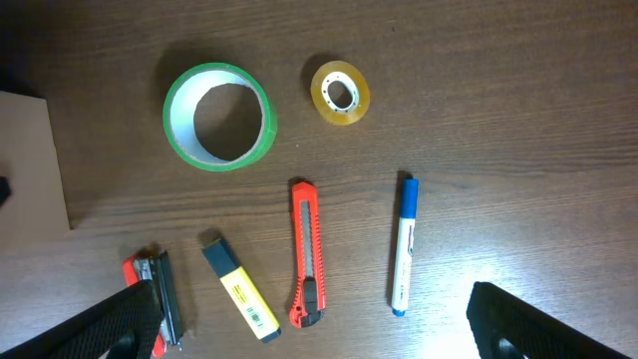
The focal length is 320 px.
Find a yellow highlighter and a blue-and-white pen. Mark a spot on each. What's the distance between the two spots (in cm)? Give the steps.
Yellow highlighter: pixel (251, 304), depth ≈ 32.0 cm
Blue-and-white pen: pixel (411, 183), depth ≈ 31.1 cm
Difference across the image ≈ 19.6 cm
Depth difference = 32.0 - 31.1 = 0.9 cm
Distance = √(difference across the image² + depth difference²) = √(19.6² + 0.9²) = 19.6 cm
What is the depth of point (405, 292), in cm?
32.2
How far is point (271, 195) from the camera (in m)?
0.32
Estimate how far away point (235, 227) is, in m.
0.33
